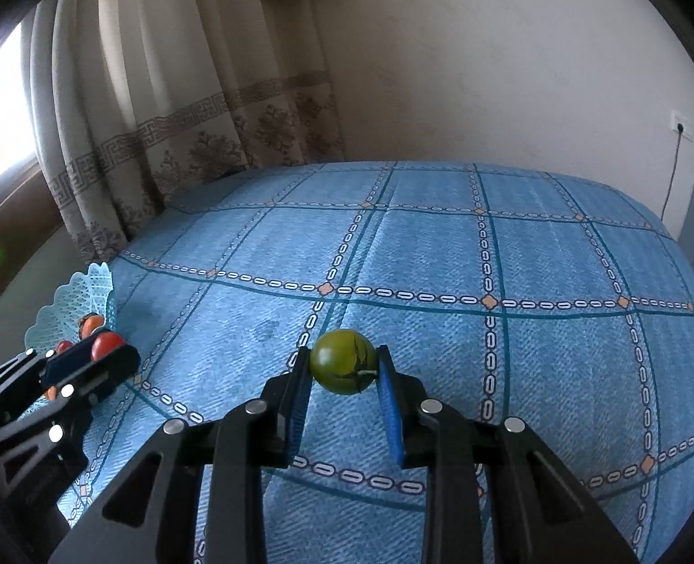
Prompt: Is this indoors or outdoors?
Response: Indoors

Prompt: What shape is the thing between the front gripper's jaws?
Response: Round, like a ball

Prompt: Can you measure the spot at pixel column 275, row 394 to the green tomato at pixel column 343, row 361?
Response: 3.0 cm

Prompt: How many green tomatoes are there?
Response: There is one green tomato.

